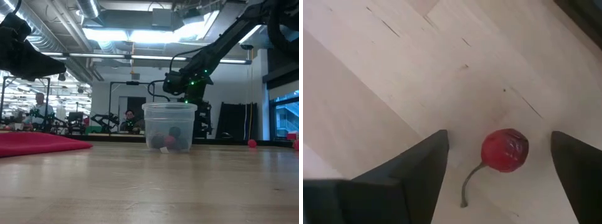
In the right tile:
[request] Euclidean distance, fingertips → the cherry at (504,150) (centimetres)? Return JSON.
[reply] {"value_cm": 1.4}
